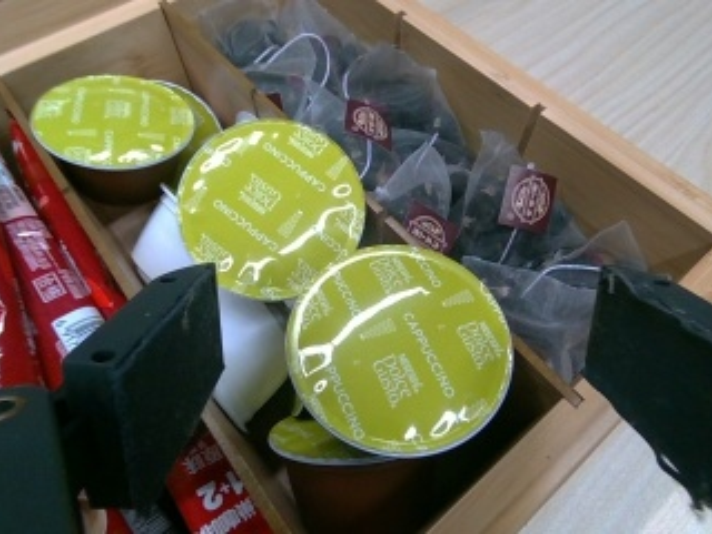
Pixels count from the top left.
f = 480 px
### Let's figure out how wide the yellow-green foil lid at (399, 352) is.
5.1 cm

